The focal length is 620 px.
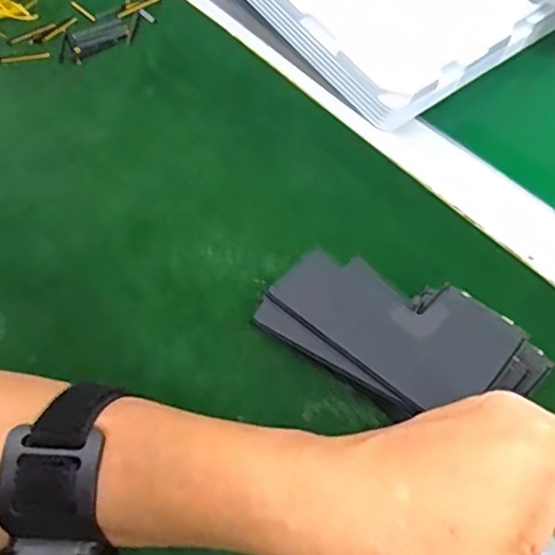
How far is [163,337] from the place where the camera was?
334mm

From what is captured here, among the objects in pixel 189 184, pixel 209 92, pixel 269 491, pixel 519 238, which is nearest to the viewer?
pixel 269 491

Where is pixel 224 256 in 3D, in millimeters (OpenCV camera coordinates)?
(-31, -13, 363)

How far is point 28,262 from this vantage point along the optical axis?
367 mm

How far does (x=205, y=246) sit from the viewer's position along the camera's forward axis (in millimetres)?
368

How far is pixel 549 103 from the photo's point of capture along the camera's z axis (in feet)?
1.433

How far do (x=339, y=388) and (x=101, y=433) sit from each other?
0.121 meters

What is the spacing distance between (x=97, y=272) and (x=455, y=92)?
27.8 centimetres

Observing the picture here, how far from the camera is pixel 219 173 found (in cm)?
40.0

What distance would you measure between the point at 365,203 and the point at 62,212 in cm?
19.3

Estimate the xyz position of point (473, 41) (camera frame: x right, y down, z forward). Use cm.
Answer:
(13.4, -16.2, 41.3)

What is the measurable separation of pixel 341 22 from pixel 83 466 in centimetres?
32.3

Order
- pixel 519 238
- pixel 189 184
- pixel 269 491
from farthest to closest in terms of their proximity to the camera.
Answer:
pixel 189 184
pixel 519 238
pixel 269 491

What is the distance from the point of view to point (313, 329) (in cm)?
30.9

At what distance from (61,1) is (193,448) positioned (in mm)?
463

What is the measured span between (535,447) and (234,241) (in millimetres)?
210

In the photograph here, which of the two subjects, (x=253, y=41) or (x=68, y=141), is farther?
(x=253, y=41)

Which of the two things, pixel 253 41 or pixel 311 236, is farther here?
pixel 253 41

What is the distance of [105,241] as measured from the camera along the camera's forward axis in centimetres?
37.4

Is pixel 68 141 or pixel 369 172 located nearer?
pixel 369 172

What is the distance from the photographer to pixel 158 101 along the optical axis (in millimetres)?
440

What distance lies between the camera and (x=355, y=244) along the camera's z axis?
362 mm

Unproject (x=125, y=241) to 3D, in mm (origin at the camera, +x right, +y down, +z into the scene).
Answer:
(-92, -22, 373)
